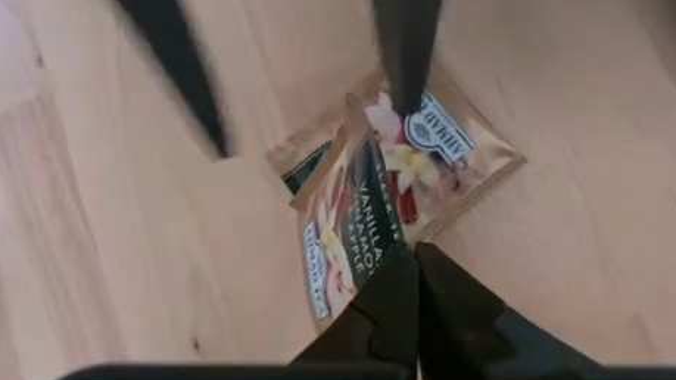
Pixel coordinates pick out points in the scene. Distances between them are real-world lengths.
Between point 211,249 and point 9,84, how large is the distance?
0.126 metres

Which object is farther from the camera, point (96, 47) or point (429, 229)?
point (96, 47)

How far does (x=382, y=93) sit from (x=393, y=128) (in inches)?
0.61

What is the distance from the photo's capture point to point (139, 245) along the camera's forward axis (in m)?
0.202

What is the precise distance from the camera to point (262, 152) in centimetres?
19.7

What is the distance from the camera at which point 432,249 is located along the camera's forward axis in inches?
3.93

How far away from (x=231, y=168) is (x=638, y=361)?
0.550ft

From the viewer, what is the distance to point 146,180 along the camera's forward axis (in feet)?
0.676

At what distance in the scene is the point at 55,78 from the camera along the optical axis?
0.223 metres

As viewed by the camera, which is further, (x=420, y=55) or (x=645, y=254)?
(x=645, y=254)

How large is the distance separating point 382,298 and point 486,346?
2.0cm

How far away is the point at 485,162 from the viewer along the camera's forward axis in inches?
7.00

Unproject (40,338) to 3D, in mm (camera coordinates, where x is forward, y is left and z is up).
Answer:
(204, 122, -61)

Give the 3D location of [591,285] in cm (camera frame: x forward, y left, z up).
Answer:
(16.3, -9.1, -3.4)

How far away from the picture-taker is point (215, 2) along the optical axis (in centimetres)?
21.2

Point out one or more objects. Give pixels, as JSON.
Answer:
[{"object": "tan tea sachet", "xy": [351, 223]}]

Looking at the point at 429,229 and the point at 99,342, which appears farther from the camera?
the point at 99,342

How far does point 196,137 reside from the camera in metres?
0.204
